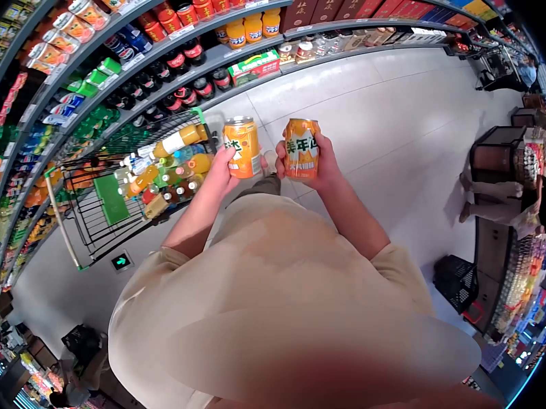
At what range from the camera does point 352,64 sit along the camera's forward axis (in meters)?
1.46

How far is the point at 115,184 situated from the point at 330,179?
107.6 cm

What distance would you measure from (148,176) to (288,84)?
4.143 ft

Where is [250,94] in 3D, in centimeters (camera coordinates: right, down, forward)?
(-16.2, -86.4, 146.3)

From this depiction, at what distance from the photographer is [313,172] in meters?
0.38

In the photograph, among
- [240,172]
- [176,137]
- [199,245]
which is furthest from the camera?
[176,137]

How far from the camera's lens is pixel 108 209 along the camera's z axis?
837 millimetres

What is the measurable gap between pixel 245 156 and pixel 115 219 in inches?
36.92

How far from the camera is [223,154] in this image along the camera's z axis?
356 millimetres

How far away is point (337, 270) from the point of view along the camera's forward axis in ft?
0.91

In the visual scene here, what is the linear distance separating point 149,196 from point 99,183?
298 mm

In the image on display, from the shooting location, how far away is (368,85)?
1572 mm

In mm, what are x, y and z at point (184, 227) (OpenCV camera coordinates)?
(-186, 49, 410)

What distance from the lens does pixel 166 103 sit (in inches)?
42.04

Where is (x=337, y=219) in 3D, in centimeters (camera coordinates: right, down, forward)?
(13.6, 3.2, 42.5)

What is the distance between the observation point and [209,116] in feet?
4.74

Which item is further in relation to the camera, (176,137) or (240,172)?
(176,137)

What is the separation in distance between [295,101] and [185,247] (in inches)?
58.22

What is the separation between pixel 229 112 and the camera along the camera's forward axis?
4.787 ft

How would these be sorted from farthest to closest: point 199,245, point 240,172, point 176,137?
point 176,137
point 199,245
point 240,172

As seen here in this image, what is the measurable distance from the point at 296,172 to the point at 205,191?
0.18 m
